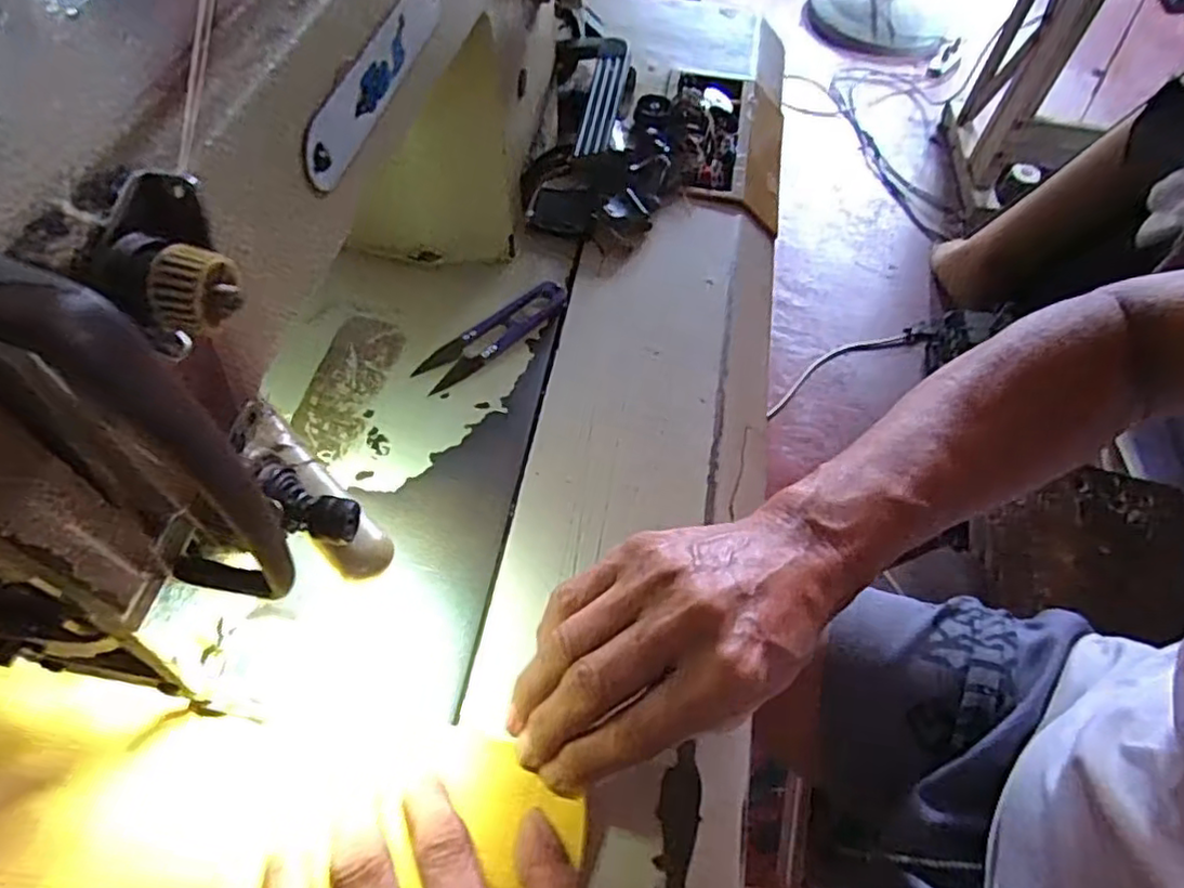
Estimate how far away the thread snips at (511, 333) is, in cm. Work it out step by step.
Edges: (413, 377), (556, 282)
Actual span ≈ 9.6 cm
Span in the image = √((556 − 413)² + (377 − 282)²) = 172 px
Focal length ≈ 690 px
Distance = focal length × actual span / span in the image = 690 × 9.6 / 172 = 38.5 cm
